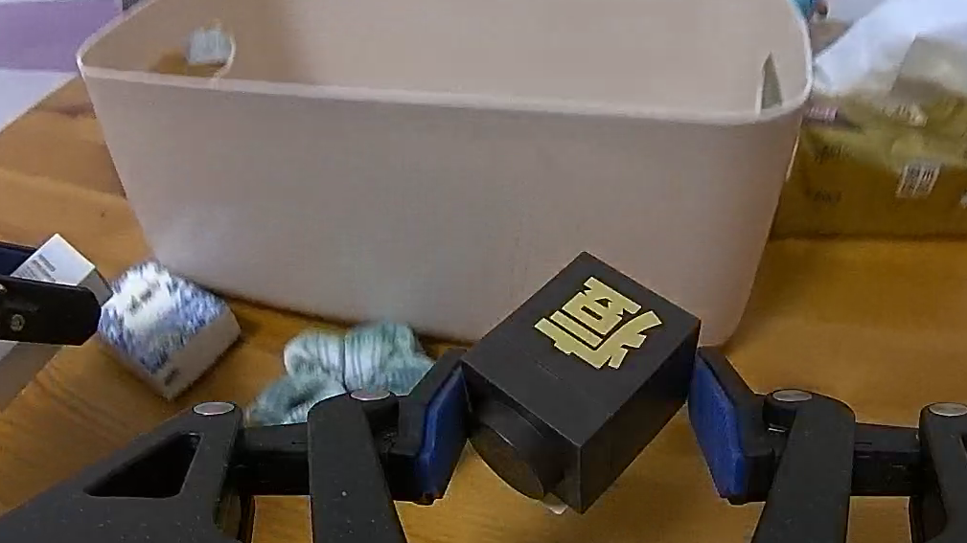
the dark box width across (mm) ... 45
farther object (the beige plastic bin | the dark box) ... beige plastic bin
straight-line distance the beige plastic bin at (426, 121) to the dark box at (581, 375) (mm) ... 112
